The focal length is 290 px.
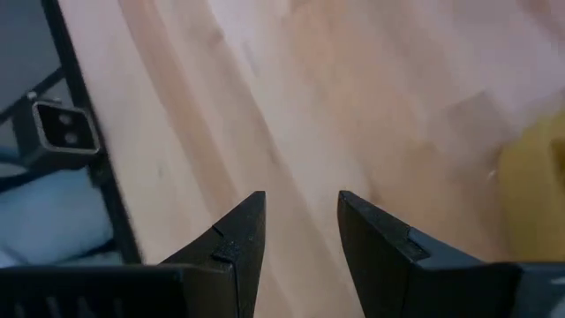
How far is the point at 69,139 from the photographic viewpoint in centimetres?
22.0

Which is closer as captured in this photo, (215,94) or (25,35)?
(215,94)

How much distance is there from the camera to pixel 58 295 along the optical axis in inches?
1.30

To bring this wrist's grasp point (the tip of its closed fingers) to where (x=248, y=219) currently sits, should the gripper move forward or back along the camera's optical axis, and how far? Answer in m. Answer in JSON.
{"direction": "back", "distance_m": 0.030}

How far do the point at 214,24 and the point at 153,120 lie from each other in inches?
3.72

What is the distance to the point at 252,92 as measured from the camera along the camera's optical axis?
0.218 metres

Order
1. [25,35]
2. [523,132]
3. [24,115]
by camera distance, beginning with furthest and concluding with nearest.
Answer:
[25,35]
[24,115]
[523,132]

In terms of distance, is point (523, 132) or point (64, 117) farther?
point (64, 117)

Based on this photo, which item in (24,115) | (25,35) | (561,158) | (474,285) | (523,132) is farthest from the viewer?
(25,35)

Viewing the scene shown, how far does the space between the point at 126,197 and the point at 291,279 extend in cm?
15.3

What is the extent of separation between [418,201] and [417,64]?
0.293 ft

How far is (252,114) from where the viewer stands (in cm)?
21.6

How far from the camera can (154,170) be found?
235 mm

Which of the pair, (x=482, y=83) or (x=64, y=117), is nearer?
(x=482, y=83)

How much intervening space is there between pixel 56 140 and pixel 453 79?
0.280m

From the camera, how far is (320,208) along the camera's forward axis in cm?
19.5

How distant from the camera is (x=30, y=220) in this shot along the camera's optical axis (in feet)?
0.886

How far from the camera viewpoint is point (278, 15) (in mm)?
219

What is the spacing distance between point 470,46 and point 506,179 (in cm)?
8.6

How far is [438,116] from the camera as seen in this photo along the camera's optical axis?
0.180 m

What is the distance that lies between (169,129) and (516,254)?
0.814 ft

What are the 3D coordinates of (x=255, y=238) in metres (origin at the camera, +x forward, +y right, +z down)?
(0.077, -0.007, 0.021)

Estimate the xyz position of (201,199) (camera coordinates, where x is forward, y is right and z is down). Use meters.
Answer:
(0.221, -0.062, 0.031)

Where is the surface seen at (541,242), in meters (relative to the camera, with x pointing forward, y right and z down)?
(0.126, 0.115, 0.037)

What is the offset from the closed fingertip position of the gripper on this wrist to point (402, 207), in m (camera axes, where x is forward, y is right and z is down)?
(0.071, 0.065, 0.012)

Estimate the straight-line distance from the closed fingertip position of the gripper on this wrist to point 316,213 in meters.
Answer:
0.089

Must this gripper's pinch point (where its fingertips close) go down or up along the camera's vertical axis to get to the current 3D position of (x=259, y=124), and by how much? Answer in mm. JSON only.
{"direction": "up", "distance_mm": 43}
